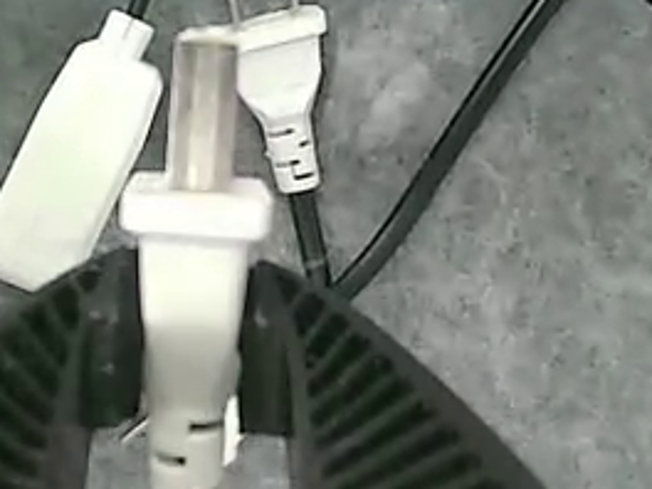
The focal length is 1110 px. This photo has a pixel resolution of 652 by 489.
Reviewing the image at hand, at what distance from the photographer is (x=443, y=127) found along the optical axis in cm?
24.4

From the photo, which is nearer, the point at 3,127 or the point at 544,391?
the point at 3,127

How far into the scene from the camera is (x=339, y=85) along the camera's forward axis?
0.784 ft

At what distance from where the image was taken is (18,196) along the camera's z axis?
20.9 cm

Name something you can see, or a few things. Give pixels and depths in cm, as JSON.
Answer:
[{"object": "smaller loose plug", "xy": [290, 82], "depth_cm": 22.8}, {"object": "white two-prong plug", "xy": [191, 221], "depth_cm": 11.3}]

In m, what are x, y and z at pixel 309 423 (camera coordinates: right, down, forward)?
(-0.001, 0.015, 0.099)

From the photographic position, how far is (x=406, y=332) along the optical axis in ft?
0.835

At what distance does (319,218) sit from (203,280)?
0.426ft

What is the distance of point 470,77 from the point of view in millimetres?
242

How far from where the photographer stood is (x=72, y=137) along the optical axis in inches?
8.20

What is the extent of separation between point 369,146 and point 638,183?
0.061 meters

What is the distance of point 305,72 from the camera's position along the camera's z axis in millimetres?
228

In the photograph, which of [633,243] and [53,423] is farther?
[633,243]

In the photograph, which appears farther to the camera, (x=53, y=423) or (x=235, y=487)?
(x=235, y=487)

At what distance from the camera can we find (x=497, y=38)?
24.0cm

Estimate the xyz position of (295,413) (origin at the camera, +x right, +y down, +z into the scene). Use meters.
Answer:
(-0.003, 0.015, 0.101)

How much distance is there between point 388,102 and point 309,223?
3.1 centimetres

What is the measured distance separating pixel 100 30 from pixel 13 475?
15.8 centimetres
